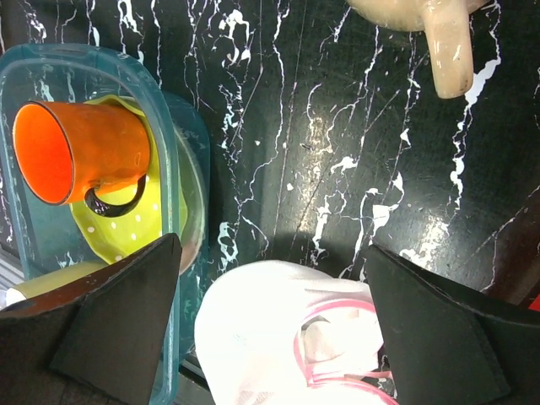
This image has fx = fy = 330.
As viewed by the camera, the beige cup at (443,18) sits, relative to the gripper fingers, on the right.
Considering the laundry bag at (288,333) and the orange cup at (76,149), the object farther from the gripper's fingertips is the orange cup.
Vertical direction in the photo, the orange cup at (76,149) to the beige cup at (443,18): up.
